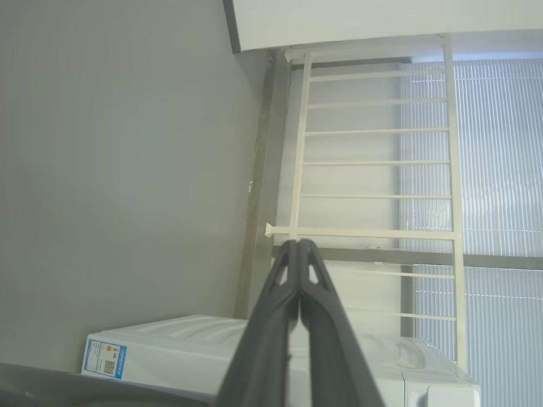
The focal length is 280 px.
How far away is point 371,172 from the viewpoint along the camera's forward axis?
1.187m

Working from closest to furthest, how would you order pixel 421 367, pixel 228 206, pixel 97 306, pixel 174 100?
pixel 421 367, pixel 97 306, pixel 174 100, pixel 228 206

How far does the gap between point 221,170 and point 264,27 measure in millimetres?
586

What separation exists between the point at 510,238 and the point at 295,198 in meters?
0.941

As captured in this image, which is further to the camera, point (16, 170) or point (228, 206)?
point (228, 206)

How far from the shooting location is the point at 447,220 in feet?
3.501

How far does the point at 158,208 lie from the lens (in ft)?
2.729

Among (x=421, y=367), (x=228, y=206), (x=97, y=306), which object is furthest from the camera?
(x=228, y=206)

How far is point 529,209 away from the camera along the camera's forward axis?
1038 mm

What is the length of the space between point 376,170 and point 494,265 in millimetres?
633

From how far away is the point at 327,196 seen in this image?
122.4 centimetres

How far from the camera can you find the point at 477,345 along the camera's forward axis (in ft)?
3.366

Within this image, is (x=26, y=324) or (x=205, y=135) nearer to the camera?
(x=26, y=324)

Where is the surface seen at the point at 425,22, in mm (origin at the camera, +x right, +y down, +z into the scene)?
(522, -621, 864)

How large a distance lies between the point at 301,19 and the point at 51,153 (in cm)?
90.9

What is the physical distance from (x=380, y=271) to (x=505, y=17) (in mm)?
1025

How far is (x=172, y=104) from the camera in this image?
0.884 metres

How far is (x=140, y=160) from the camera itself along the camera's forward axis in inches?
30.63

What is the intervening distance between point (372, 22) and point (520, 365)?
1.440 m

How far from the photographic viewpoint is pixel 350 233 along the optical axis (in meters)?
1.123

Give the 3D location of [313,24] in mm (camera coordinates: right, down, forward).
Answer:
(156, -669, 999)

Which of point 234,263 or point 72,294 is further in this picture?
point 234,263

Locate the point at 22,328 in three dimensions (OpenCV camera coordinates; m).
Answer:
(-0.443, 0.224, 0.532)
